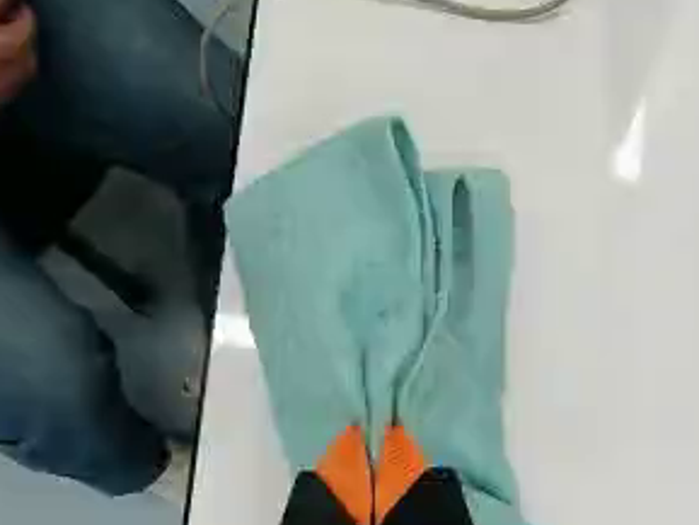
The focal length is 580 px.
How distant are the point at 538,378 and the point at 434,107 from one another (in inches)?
5.73

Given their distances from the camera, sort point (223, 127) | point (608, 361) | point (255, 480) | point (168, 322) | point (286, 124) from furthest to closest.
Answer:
1. point (168, 322)
2. point (223, 127)
3. point (286, 124)
4. point (608, 361)
5. point (255, 480)

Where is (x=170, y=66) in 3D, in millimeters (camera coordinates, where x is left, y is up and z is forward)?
(152, 164, 533)

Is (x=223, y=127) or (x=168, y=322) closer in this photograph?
(x=223, y=127)

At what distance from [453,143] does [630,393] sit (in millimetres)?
150

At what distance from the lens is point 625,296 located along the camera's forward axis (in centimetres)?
28.3

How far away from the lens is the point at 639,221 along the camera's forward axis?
0.29 meters

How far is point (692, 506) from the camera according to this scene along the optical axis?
0.832 ft

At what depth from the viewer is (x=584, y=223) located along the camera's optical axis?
293 mm

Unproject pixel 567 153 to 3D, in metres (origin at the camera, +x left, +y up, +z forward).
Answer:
(-0.111, 0.054, 0.304)

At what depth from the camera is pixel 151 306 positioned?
41.92 inches

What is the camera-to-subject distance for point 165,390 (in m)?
1.02

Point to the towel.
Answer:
(347, 267)

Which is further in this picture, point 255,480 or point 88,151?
point 88,151

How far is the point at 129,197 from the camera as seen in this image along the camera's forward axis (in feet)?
3.70

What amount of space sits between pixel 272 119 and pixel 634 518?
25.9 cm

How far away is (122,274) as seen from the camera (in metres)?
1.01

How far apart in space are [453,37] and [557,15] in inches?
2.32
